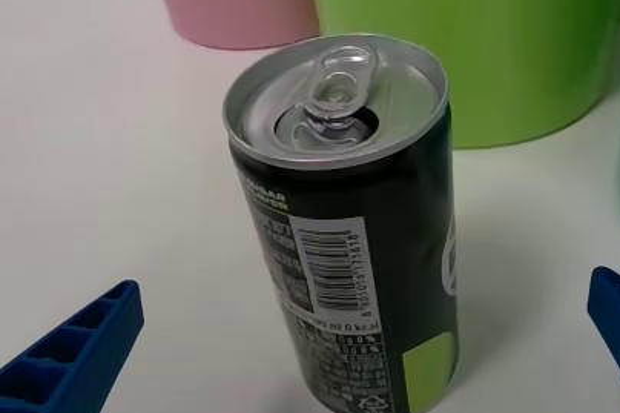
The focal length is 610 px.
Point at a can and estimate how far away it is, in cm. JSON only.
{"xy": [346, 175], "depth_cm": 12.0}
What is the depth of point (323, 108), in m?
0.134
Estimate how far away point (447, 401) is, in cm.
18.2
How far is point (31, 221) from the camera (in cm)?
27.1
